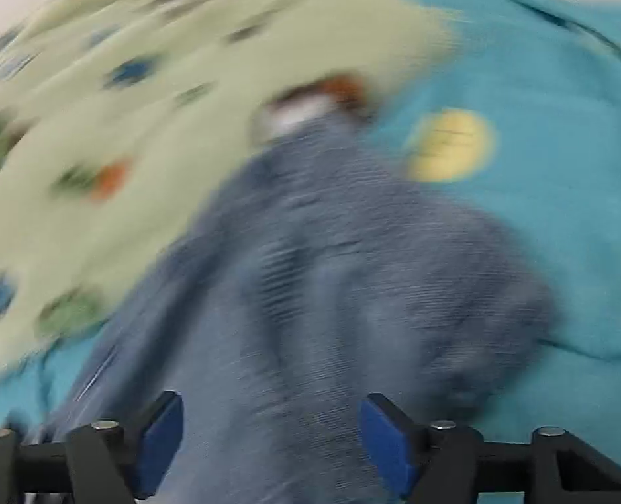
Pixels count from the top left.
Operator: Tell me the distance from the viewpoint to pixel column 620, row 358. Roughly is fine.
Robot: 18 centimetres
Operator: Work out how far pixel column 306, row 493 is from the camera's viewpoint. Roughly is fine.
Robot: 17 centimetres
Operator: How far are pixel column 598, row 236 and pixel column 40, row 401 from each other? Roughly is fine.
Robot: 43 centimetres
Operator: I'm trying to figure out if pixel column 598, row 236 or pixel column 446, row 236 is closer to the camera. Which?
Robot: pixel column 446, row 236
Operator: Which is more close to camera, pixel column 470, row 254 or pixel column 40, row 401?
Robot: pixel column 470, row 254
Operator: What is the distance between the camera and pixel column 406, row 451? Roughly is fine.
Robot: 9 centimetres
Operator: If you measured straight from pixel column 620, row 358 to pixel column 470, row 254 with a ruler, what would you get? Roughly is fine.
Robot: 9 centimetres
